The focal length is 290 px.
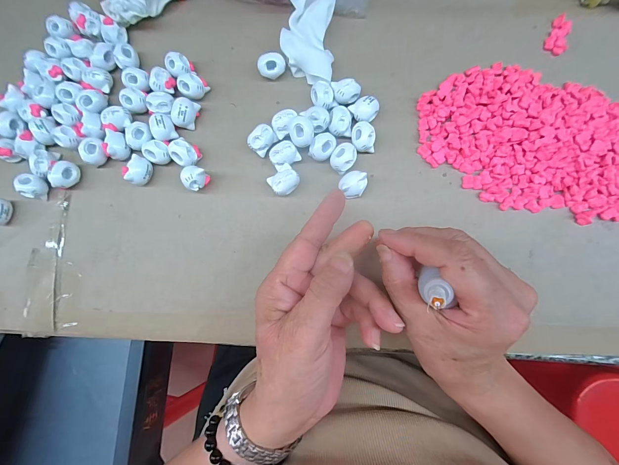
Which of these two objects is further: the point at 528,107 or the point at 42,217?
the point at 42,217

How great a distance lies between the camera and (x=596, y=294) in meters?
0.240

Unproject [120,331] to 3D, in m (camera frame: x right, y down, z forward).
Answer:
(-0.174, 0.091, 0.266)

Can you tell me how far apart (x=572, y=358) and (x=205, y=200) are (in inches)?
13.70

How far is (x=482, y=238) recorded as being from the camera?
251 millimetres

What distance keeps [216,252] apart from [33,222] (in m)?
0.182

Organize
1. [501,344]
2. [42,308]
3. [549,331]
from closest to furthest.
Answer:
[501,344], [549,331], [42,308]

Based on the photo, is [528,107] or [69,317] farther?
[69,317]

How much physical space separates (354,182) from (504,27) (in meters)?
0.214

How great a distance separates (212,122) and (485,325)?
277mm

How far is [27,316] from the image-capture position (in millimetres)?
272

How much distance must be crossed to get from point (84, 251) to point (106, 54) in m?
0.192

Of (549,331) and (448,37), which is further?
(448,37)

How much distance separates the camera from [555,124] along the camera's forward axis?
24.5 centimetres

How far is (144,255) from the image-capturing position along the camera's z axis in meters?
0.267

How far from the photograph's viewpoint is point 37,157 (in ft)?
0.875

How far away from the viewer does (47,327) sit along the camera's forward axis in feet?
0.889

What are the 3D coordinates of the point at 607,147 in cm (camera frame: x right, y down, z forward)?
(24.8, -7.1, 24.0)

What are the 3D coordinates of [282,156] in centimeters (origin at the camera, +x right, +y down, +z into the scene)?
(-2.4, -6.8, 25.7)

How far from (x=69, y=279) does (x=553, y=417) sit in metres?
0.426

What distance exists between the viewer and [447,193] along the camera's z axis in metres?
0.257

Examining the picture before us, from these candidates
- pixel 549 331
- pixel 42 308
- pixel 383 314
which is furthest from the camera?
pixel 42 308

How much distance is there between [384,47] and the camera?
0.926 feet
